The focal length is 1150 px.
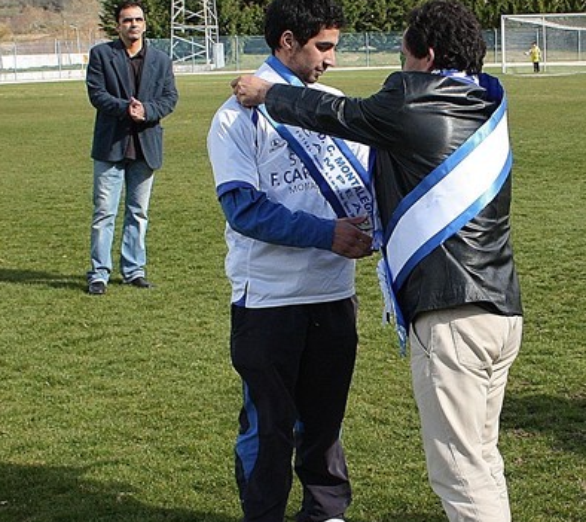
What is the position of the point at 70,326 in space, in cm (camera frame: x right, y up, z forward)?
(-155, -46, 791)

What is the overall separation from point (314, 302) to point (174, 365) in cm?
302

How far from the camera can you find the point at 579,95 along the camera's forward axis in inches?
1254

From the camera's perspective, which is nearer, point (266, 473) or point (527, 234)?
point (266, 473)

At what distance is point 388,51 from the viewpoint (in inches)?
2675

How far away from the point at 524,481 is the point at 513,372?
5.40 feet

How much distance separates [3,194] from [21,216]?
6.43ft

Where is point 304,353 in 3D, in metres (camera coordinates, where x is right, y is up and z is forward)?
(0.04, -0.33, 4.13)

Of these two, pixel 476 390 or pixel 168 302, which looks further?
pixel 168 302

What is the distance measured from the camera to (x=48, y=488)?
495 cm

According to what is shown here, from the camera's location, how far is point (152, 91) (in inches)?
355

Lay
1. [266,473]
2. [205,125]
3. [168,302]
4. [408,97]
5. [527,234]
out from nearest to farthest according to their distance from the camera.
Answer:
[408,97] → [266,473] → [168,302] → [527,234] → [205,125]

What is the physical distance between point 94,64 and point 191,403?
385 cm

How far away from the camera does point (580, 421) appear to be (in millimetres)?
5762

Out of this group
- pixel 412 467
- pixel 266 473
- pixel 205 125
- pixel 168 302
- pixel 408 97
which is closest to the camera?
pixel 408 97

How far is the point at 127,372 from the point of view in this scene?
672 centimetres

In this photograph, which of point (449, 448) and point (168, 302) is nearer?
point (449, 448)

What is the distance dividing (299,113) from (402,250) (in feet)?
1.72

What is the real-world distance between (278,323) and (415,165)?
838 millimetres

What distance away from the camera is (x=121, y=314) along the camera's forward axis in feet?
26.9

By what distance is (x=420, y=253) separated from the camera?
3.42 meters

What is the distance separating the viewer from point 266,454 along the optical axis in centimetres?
403

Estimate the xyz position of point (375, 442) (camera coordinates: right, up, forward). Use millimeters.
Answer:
(390, -862, 5522)
